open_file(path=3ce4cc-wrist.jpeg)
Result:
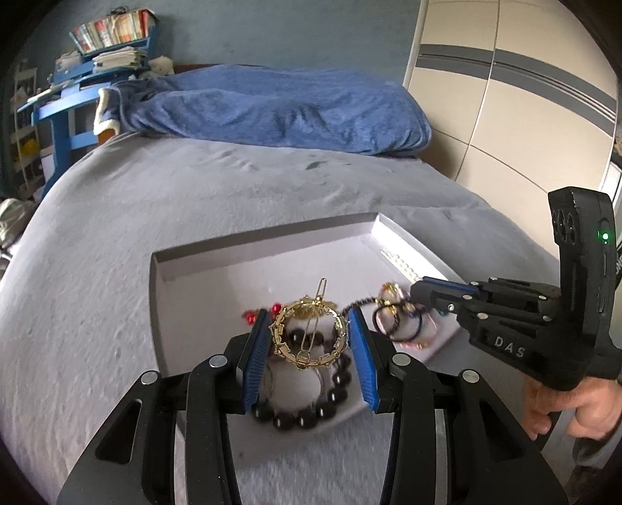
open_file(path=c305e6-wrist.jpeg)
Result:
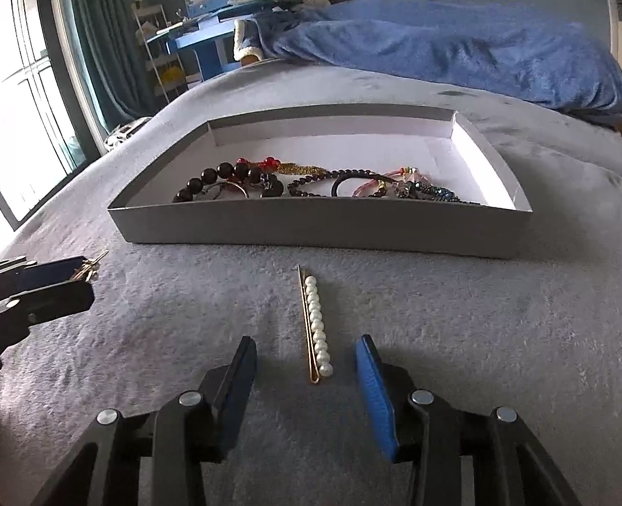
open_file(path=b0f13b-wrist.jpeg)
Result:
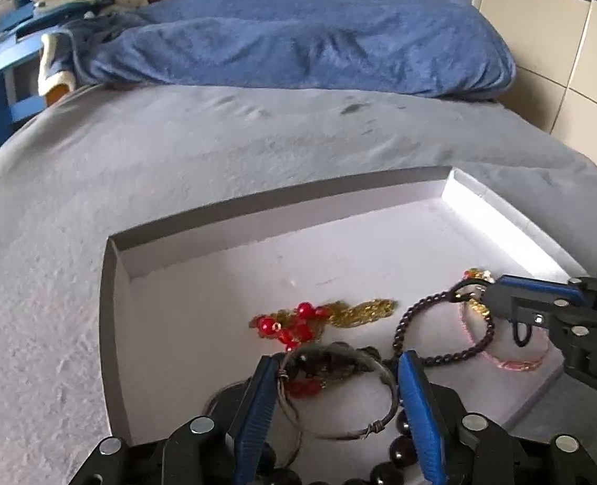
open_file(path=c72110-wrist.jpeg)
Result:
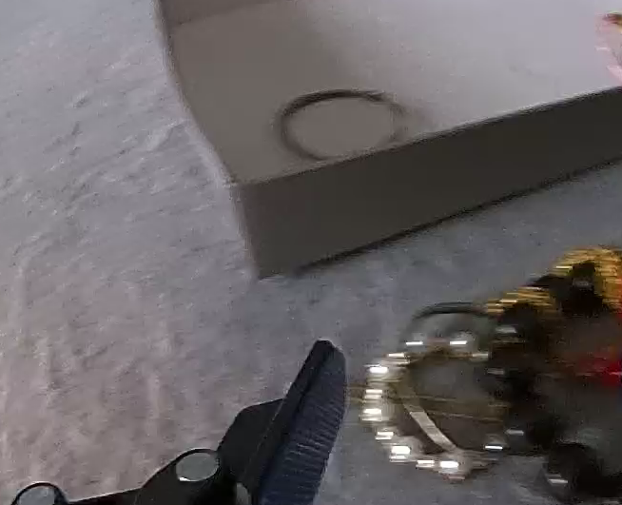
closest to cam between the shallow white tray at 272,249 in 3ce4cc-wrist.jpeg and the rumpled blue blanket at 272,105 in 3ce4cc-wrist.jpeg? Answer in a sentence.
The shallow white tray at 272,249 in 3ce4cc-wrist.jpeg and the rumpled blue blanket at 272,105 in 3ce4cc-wrist.jpeg differ in depth, and the closer of them is the shallow white tray.
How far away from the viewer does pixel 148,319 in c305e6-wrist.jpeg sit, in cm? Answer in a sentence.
Seen from the camera, pixel 148,319 in c305e6-wrist.jpeg lies at a depth of 14.7 cm.
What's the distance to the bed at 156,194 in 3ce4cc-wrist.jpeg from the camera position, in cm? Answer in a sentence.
The range from the camera to the bed at 156,194 in 3ce4cc-wrist.jpeg is 34.2 cm.
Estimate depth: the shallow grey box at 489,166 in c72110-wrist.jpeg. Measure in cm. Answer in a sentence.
The distance from the camera to the shallow grey box at 489,166 in c72110-wrist.jpeg is 16.6 cm.
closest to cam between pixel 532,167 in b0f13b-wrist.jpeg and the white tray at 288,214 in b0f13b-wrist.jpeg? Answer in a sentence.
When pixel 532,167 in b0f13b-wrist.jpeg and the white tray at 288,214 in b0f13b-wrist.jpeg are compared by distance to the camera, the closer is the white tray at 288,214 in b0f13b-wrist.jpeg.
